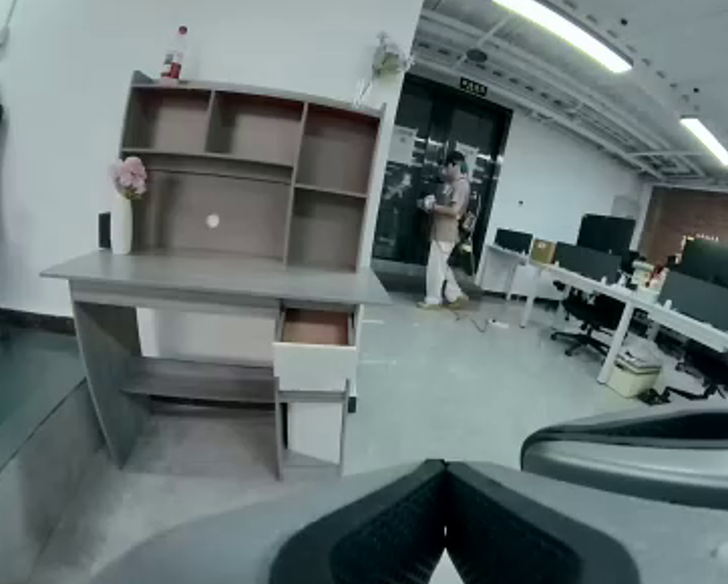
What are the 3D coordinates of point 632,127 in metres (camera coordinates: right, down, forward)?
(3.306, -2.271, 2.697)

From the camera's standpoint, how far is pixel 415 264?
404.8cm

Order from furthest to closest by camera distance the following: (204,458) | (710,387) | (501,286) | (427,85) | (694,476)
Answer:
1. (501,286)
2. (427,85)
3. (710,387)
4. (204,458)
5. (694,476)

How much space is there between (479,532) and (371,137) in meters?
1.213

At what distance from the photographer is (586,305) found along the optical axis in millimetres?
2531

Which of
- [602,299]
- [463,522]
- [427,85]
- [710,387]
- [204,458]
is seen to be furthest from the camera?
[427,85]

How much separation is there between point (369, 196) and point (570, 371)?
7.062ft

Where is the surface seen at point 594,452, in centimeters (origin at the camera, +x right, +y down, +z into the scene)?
(6.6, 4.9, 6.6)

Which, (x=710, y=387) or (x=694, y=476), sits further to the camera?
(x=710, y=387)

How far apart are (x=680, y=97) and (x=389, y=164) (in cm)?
344.4

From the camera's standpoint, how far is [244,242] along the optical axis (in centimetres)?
116.6

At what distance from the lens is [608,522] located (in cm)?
4.4

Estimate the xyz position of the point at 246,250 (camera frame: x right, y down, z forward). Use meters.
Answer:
(-0.450, -0.157, 1.174)

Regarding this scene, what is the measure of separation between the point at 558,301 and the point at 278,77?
454.9 cm

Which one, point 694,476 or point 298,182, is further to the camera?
point 298,182

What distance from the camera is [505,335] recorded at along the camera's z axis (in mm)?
2718

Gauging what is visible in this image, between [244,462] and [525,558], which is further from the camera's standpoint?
[244,462]

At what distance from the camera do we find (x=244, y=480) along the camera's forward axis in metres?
0.998

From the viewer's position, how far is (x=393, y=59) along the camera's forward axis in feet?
3.026

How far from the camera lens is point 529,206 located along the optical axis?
387.3 centimetres

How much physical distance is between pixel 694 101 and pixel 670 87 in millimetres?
342

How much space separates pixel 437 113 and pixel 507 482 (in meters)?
4.289

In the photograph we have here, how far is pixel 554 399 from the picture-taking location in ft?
5.349
